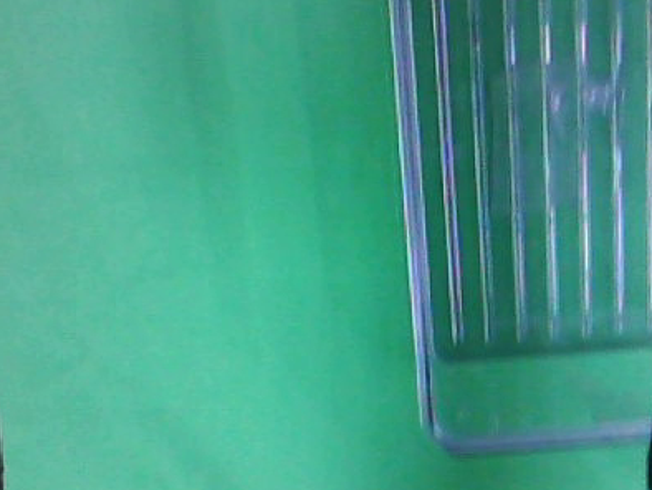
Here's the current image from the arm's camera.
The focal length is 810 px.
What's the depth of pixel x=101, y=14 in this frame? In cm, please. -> 25.8cm, roughly.
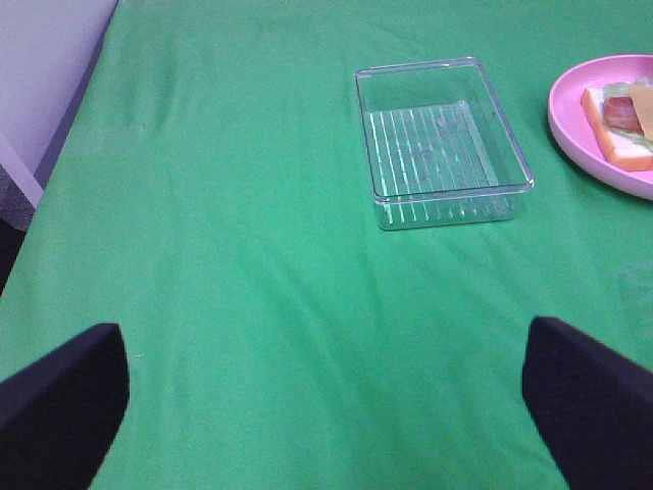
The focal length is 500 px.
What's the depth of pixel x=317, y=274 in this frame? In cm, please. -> 42.9cm, roughly.
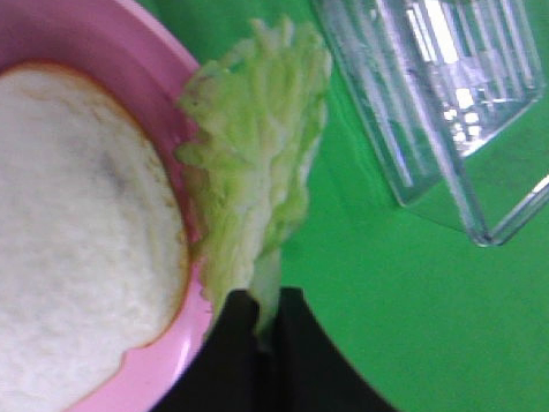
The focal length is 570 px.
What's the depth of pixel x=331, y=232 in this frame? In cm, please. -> 24.9cm, roughly.
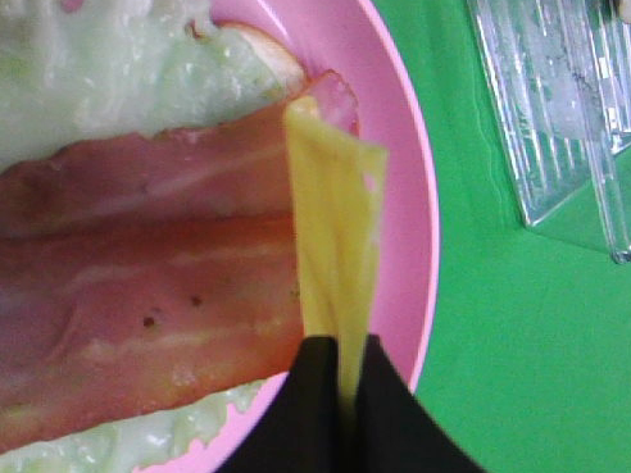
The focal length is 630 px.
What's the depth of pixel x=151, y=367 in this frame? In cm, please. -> 14.6cm, roughly.
